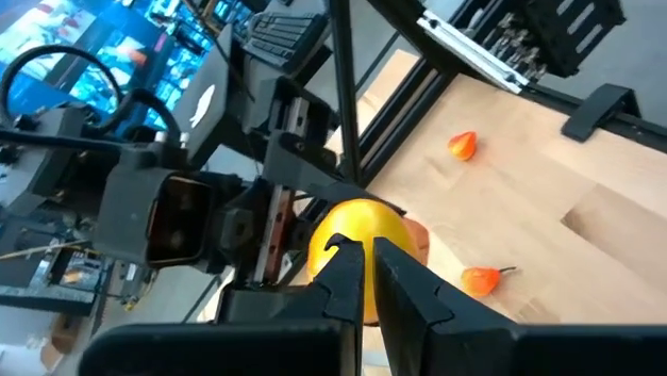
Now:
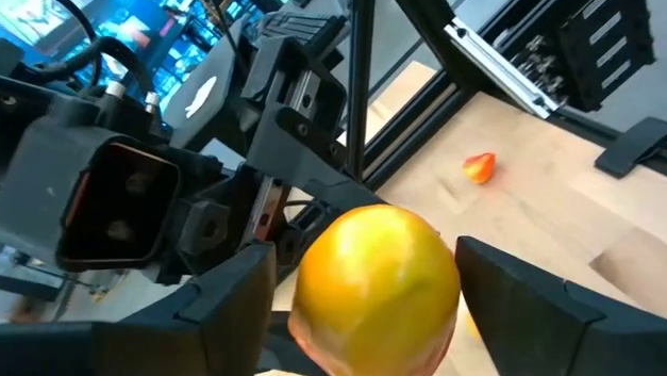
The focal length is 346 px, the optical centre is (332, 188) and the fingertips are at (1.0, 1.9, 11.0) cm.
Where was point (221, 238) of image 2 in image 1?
[249, 234]
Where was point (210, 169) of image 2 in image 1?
[233, 185]
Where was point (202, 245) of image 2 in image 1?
[236, 242]
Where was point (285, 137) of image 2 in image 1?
[287, 155]
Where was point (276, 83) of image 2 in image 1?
[274, 111]
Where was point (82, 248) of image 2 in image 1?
[160, 253]
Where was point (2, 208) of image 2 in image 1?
[103, 232]
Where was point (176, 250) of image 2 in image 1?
[216, 248]
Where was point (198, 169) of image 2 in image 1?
[225, 186]
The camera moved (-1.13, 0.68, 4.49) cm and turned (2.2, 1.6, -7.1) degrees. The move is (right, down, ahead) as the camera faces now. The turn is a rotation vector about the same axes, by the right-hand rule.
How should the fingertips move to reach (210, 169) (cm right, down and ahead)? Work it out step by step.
Match in image 1: (233, 185)
Lens distortion: small
Without the rotation = (233, 185) rotated by (-2.2, -1.6, 7.1) degrees = (223, 185)
Shift in y = 185 - 169 = 16 px
Pixels from centre = 185 - 188 = -3 px
Depth = (focal length * move down - pixels from centre * move ahead) / shift = (346 * 0.68 - (-3) * 4.49) / 16 = (235.28 - (-13.47)) / 16 = 248.75 / 16 = 15.5 cm
Right of the camera = (x - centre x) * depth / focal length = (210 - 332) * 15.5 / 346 = -5.5 cm
Down from the camera = (y - centre y) * depth / focal length = (169 - 188) * 15.5 / 346 = -0.9 cm
From the fingertips = (right, down, depth) - fingertips = (-5.5, -0.9, 15.5) - (1.0, 1.9, 11.0) = (-6.5, -2.8, 4.5) cm
Between the fingers? no
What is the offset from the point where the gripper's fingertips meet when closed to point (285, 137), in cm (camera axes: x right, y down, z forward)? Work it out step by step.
Match in image 1: (287, 155)
Lens distortion: small
Without the rotation = (287, 155) rotated by (-2.2, -1.6, 7.1) degrees = (281, 162)
Shift in y = 162 - 137 = 25 px
Pixels from centre = 162 - 188 = -26 px
Depth = (focal length * move down - pixels from centre * move ahead) / shift = (346 * 0.68 - (-26) * 4.49) / 25 = (235.28 - (-116.74)) / 25 = 352.02 / 25 = 14.1 cm
Right of the camera = (x - centre x) * depth / focal length = (285 - 332) * 14.1 / 346 = -1.9 cm
Down from the camera = (y - centre y) * depth / focal length = (137 - 188) * 14.1 / 346 = -2.1 cm
From the fingertips = (right, down, depth) - fingertips = (-1.9, -2.1, 14.1) - (1.0, 1.9, 11.0) = (-2.9, -4.0, 3.1) cm
Between the fingers? no
